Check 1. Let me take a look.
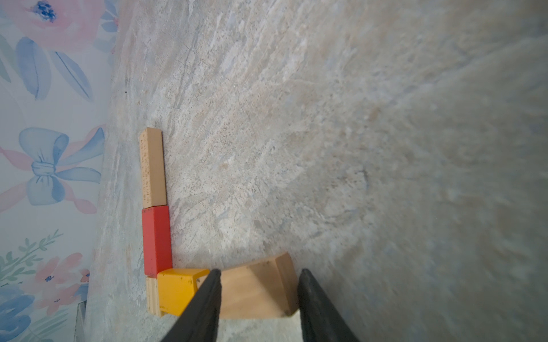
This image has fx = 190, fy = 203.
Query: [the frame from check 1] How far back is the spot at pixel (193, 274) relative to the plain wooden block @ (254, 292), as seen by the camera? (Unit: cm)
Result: 4.0 cm
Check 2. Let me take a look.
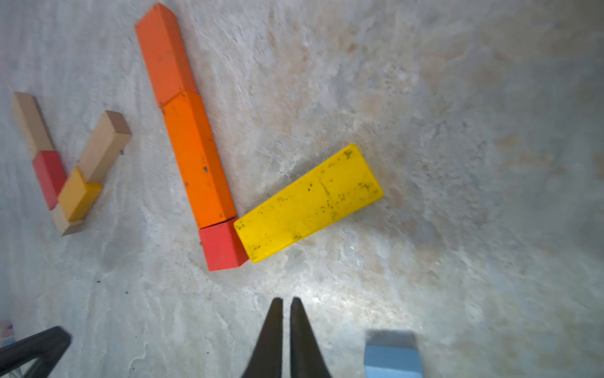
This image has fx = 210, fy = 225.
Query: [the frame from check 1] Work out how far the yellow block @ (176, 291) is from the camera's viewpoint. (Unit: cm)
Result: 14.8 cm
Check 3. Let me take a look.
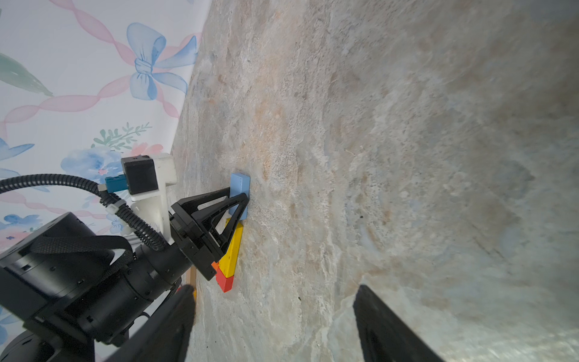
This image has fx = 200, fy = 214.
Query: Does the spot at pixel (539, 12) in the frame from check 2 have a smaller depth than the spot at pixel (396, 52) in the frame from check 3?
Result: yep
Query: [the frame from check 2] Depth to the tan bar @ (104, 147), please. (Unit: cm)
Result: 19.4 cm
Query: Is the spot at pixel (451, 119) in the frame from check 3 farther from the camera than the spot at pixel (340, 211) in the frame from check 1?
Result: yep
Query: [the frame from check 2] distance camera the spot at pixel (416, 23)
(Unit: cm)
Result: 10.3 cm
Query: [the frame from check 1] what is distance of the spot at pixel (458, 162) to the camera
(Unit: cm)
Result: 6.4 cm
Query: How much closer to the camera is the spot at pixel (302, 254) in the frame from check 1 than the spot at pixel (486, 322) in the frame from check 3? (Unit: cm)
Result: 2.9 cm
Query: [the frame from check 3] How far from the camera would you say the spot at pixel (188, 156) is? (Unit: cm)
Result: 45.9 cm
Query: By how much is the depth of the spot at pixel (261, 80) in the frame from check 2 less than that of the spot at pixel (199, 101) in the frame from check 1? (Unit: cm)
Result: 2.4 cm
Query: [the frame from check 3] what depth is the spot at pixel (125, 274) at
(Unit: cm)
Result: 21.2 cm
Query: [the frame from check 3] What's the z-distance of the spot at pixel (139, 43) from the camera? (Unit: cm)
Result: 37.1 cm
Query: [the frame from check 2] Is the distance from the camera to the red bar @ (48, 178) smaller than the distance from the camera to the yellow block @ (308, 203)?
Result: nope
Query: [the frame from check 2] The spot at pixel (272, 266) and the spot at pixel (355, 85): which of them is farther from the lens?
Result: the spot at pixel (272, 266)
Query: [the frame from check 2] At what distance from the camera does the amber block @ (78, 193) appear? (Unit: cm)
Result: 21.9 cm
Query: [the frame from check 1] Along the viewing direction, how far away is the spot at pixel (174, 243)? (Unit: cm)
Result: 18.1 cm
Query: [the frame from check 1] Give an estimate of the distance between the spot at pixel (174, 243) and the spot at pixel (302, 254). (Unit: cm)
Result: 13.4 cm
